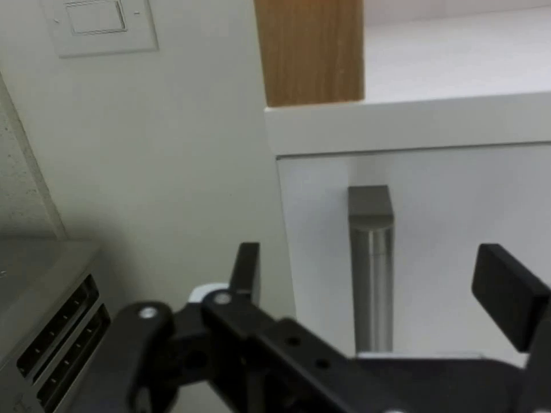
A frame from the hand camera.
Input: Please determine how far apart pixel (451, 211) and the white door @ (450, 207) are. In meters, please. Number only.
Output: 0.002
Input: Work out how far the white door @ (450, 207) is from the camera's viewpoint. In meters, please. Number only.
Output: 0.173
Input: Quick one: depth of pixel (184, 213)? In meters, please. Number only.
Output: 0.605
